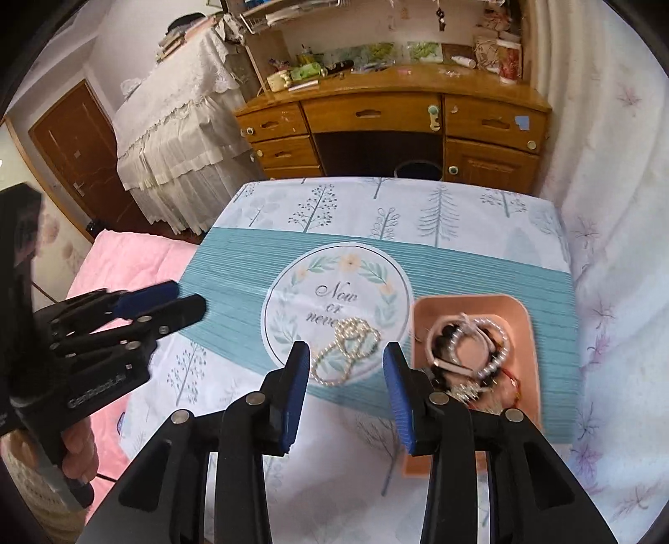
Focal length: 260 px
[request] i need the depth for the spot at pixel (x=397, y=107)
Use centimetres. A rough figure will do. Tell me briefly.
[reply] From the viewpoint of this photo, the spot at pixel (x=397, y=107) is 65 centimetres away.
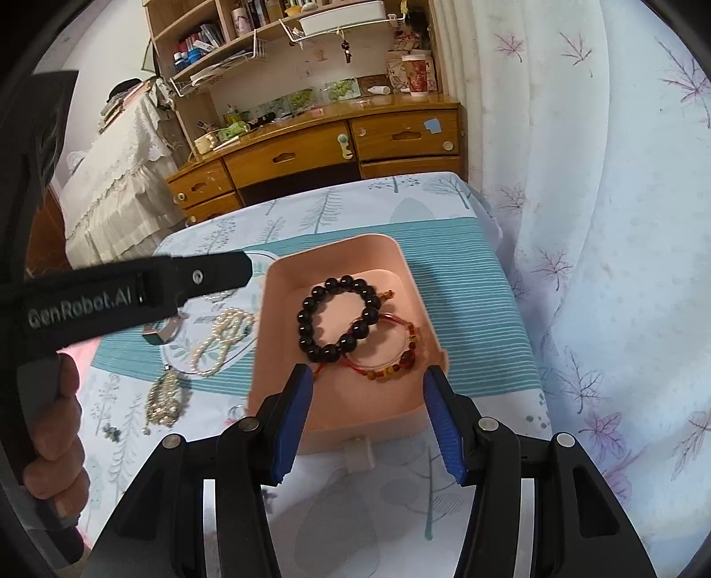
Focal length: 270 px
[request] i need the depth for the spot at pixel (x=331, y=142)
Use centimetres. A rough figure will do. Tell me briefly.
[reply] From the viewpoint of this photo, the spot at pixel (x=331, y=142) is 76 centimetres away.
